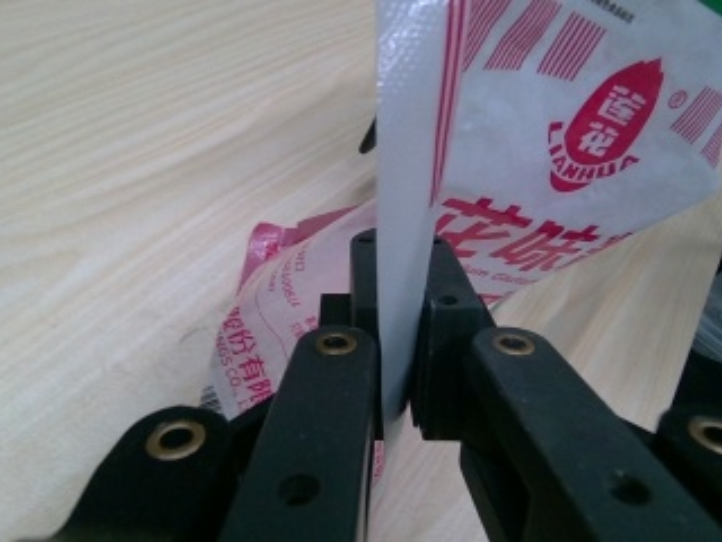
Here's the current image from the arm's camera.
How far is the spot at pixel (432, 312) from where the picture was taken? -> 3.1 in
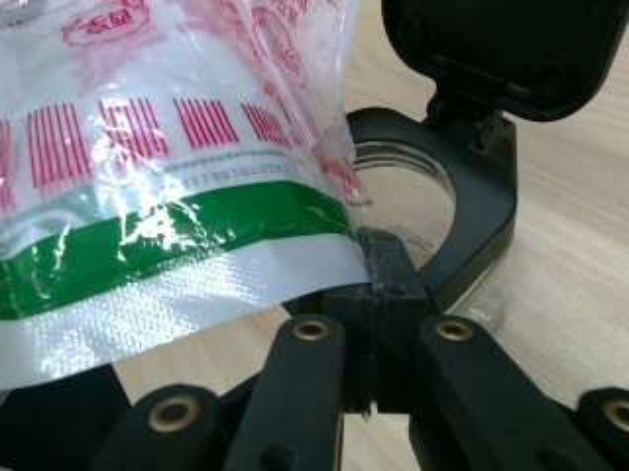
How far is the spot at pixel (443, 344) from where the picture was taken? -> 2.7 in
